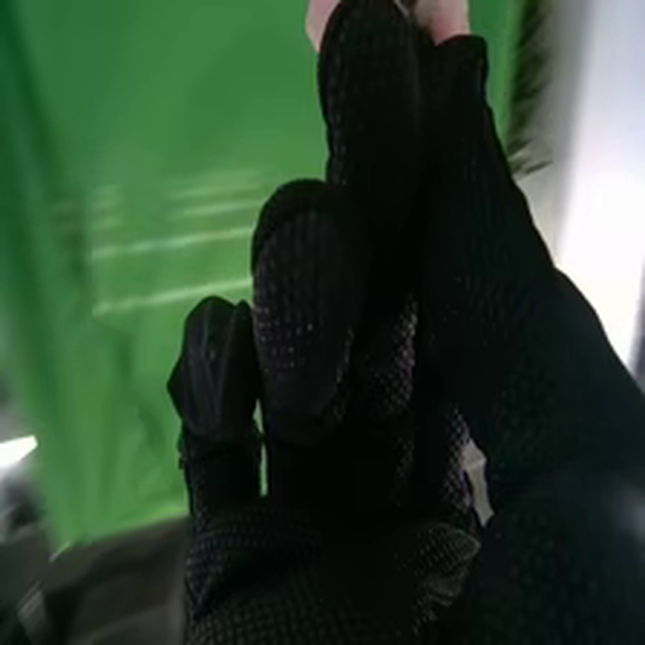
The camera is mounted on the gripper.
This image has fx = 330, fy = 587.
distance camera to pixel (x=82, y=274): 1.06 m.
more remote of pixel (x=263, y=102) and pixel (x=571, y=159): Pixel (x=571, y=159).
closer to viewer pixel (x=565, y=35) vs pixel (x=318, y=148): Pixel (x=318, y=148).
proximity winner pixel (x=188, y=93) vs pixel (x=577, y=122): Pixel (x=188, y=93).
distance from pixel (x=188, y=93) to pixel (x=263, y=102): 0.25 m.
direct distance pixel (x=577, y=122)–pixel (x=571, y=159): 0.13 m.
distance pixel (x=318, y=148) to pixel (x=565, y=35): 1.67 m.
